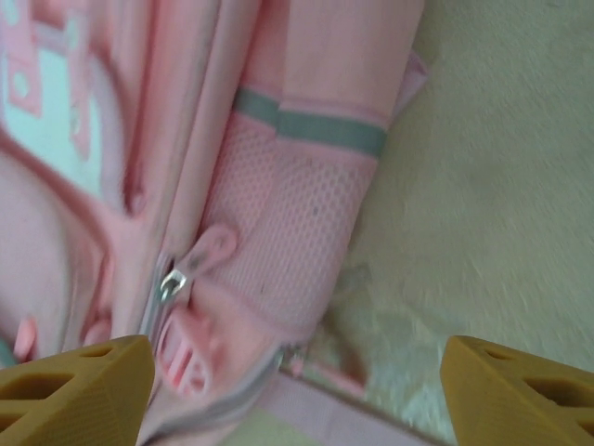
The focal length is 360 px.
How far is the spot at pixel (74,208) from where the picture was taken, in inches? roughly 6.9 inches
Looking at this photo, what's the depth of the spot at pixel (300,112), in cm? roughly 11.7 centimetres
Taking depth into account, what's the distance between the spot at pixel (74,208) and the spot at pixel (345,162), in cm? roughly 13.8 centimetres
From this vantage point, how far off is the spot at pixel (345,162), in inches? roughly 4.5 inches
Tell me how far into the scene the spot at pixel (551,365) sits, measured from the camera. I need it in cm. roughly 7.4 centimetres
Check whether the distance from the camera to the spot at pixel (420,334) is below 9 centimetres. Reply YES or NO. NO
